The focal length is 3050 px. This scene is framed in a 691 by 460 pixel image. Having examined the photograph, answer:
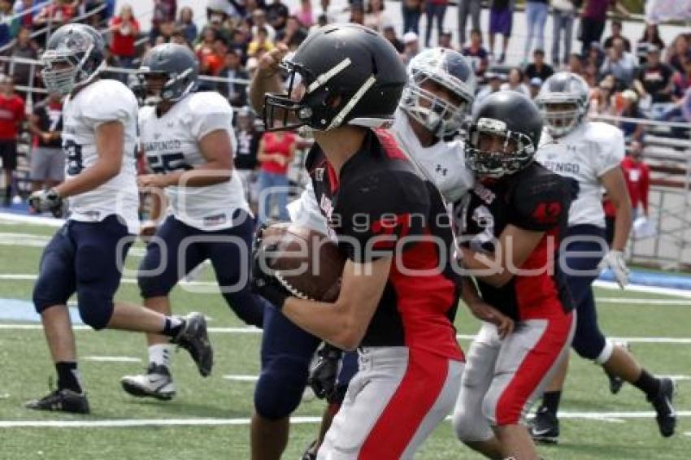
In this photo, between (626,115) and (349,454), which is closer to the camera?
(349,454)

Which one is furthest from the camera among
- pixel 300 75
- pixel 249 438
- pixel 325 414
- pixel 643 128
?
pixel 643 128

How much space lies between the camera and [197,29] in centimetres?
4247

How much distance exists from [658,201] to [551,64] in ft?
26.1

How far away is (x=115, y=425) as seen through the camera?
42.1 feet

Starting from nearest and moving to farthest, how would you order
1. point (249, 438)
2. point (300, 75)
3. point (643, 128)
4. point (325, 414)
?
point (300, 75) < point (325, 414) < point (249, 438) < point (643, 128)

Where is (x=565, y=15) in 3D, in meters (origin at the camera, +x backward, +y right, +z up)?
(-40.19, 2.90, 2.83)

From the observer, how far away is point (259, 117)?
8.77m

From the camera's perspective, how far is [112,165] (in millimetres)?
13227

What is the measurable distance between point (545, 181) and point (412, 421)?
3.00 m

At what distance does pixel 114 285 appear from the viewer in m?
13.5

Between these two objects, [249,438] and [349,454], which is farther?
[249,438]

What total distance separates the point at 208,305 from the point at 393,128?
1109cm

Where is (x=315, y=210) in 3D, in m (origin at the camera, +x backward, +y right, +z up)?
(-10.52, -0.10, 0.07)

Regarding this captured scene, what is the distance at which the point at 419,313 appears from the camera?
7789 millimetres

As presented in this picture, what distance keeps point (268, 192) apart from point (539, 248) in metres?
20.7

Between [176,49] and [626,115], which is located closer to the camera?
[176,49]

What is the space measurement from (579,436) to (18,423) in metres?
2.78

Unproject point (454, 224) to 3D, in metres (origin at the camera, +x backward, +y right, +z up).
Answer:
(-11.05, 0.40, 0.02)

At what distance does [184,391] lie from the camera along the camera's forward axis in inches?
585

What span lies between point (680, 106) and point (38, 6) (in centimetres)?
1219

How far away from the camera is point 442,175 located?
10.5m

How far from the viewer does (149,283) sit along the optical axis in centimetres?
1477
